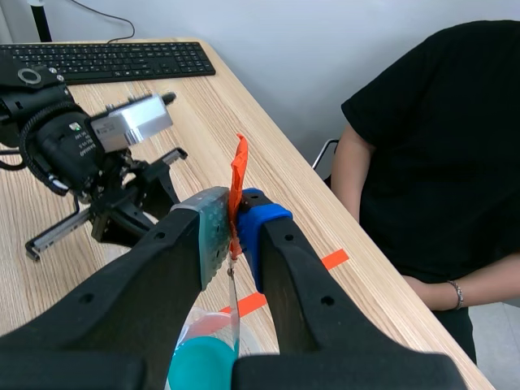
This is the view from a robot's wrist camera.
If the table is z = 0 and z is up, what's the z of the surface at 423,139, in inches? 4.1 inches
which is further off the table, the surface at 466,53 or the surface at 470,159 the surface at 466,53
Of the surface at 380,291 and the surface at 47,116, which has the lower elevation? the surface at 380,291
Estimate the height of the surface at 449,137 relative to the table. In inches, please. 5.3 inches
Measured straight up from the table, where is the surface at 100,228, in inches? 6.7 inches
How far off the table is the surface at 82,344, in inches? 13.8 inches
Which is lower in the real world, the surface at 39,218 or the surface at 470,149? the surface at 39,218
